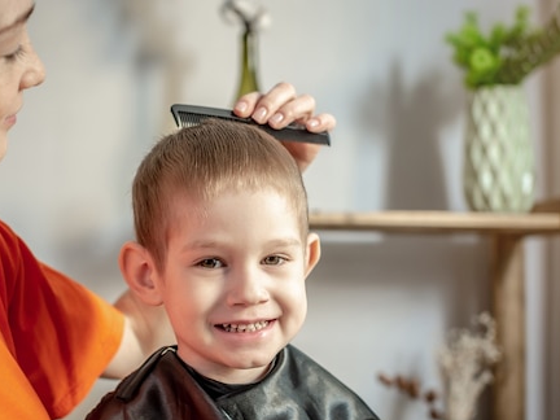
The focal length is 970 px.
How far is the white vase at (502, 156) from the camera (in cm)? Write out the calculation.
Edges: (498, 84), (498, 211)
Actual size ≈ 34.2 cm
Apparent size = 211 - 84 = 127 px
Distance = focal length · actual size / apparent size = 970 · 34.2 / 127 = 261.2 cm
